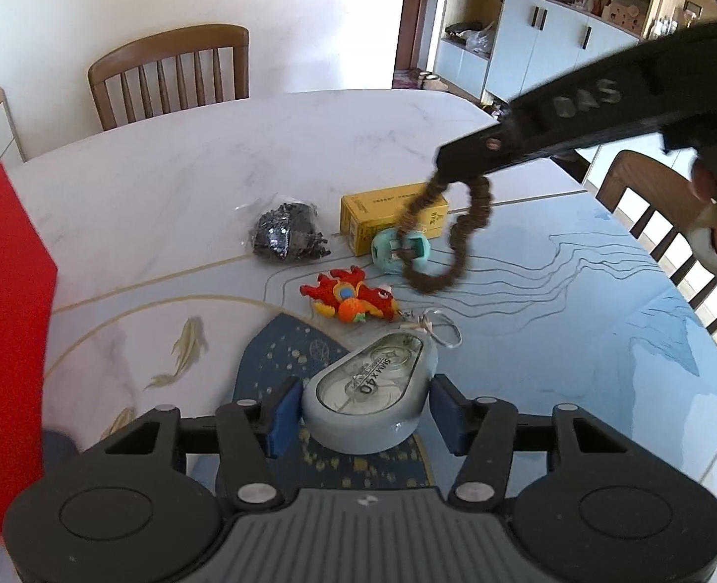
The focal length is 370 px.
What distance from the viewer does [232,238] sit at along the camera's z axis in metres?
0.257

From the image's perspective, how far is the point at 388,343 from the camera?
0.521 feet

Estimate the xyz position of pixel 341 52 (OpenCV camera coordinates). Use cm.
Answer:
(-5.9, -77.6, 102.7)

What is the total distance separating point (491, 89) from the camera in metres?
2.168

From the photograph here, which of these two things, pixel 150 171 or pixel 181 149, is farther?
pixel 181 149

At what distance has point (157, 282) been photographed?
0.226 meters

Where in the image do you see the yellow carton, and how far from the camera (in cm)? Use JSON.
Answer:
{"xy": [371, 213], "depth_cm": 23.5}

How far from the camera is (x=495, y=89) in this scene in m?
2.137

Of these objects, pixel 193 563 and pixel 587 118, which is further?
pixel 587 118

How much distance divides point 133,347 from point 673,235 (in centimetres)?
69.0

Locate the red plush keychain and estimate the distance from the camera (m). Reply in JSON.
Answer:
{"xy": [351, 296], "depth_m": 0.213}

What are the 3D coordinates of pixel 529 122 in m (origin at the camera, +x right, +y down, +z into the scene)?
(0.048, -0.048, 0.090)

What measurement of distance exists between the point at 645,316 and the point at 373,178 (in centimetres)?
26.6

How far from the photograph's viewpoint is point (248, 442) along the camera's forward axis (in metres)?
0.079

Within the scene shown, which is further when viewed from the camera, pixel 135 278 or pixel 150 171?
pixel 150 171

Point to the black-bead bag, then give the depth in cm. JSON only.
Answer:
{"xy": [285, 232], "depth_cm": 23.3}

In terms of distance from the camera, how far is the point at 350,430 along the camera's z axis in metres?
0.120

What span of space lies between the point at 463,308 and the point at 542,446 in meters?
0.151

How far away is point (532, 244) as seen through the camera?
0.920 ft

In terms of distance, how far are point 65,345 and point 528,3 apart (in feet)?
8.313

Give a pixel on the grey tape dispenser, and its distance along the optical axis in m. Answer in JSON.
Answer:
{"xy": [371, 391], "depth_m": 0.139}
